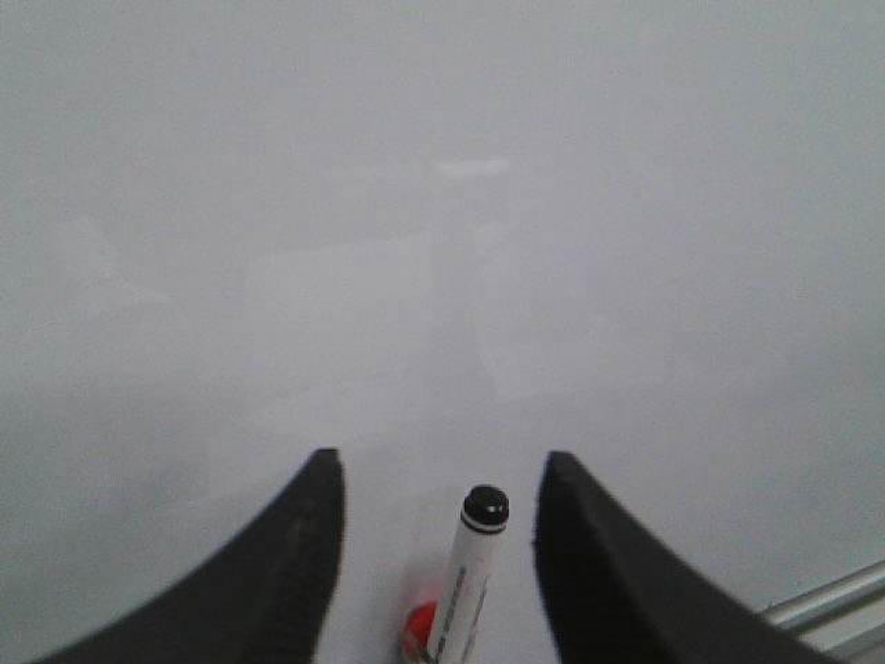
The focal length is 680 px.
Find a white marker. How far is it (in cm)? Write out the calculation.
Location: (484, 512)
Endpoints: (447, 570), (486, 581)
Span in the image = √((486 − 447)² + (581 − 570)²) = 41 px
Physical span ≈ 1.3 cm
Distance = focal length × physical span / span in the image = 680 × 1.3 / 41 = 21.6 cm
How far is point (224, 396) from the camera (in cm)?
18.9
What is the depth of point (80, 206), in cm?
16.3
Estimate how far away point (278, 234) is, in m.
0.18
